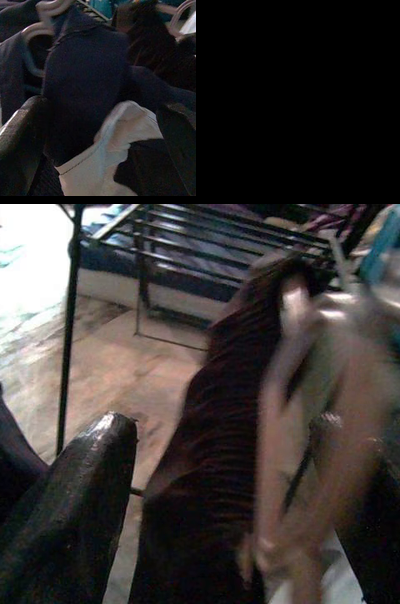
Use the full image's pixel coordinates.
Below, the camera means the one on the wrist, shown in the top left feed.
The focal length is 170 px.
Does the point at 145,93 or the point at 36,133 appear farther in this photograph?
the point at 145,93

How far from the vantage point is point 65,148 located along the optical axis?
102 millimetres

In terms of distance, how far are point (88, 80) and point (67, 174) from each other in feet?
0.184

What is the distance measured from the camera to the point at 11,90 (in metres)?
0.113

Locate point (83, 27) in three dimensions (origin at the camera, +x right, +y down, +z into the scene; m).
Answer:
(-0.009, -0.043, 0.101)

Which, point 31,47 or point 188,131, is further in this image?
point 31,47

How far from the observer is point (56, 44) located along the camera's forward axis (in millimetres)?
101

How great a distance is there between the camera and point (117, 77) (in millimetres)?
103

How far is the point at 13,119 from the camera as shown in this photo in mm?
69

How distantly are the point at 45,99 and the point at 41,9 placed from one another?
6.2cm

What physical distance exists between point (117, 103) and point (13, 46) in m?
0.083

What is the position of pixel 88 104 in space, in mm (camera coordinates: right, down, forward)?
(-6, 4, 101)

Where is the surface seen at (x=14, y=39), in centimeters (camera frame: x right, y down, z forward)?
(-5.9, -4.1, 11.5)

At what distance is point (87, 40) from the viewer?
102 millimetres

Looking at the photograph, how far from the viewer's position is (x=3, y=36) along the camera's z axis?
0.139m

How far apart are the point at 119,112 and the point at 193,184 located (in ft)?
0.169

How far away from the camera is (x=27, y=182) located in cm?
6.9

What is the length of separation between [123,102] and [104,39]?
4.1 centimetres

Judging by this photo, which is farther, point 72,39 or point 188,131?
point 72,39

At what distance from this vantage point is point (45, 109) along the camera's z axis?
0.283ft

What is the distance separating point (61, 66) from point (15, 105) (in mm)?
44
